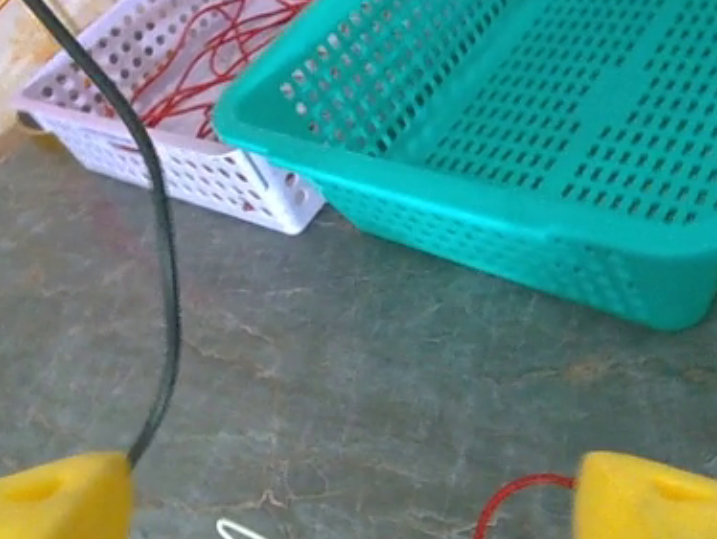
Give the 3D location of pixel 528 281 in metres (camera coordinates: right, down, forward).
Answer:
(0.079, 0.005, 0.352)

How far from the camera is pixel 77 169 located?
0.592 metres

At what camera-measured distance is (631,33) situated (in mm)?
452

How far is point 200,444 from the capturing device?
37.8 cm

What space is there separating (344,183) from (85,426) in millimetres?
217

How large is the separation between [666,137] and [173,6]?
0.407m

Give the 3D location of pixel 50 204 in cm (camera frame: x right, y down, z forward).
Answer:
(-23.8, -5.1, 57.4)

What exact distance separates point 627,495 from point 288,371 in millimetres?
315

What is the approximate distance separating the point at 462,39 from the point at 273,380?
24.8 cm

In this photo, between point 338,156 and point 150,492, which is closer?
point 338,156

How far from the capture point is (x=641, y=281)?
0.926 ft

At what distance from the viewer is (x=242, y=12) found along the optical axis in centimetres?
64.2

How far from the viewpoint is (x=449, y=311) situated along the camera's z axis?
37.5 centimetres

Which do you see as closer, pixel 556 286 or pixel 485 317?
pixel 556 286

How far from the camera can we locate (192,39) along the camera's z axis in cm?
62.0

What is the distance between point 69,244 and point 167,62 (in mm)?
179

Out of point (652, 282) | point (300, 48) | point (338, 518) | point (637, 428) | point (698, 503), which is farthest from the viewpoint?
point (300, 48)

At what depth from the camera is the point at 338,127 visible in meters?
0.418

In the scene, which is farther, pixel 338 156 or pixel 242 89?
pixel 242 89

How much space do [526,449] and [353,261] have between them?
0.485ft

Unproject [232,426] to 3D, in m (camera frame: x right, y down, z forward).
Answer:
(-0.062, 0.077, 0.378)

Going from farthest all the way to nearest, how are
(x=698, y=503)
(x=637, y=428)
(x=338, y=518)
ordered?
1. (x=338, y=518)
2. (x=637, y=428)
3. (x=698, y=503)

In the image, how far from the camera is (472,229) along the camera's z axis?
0.323 meters
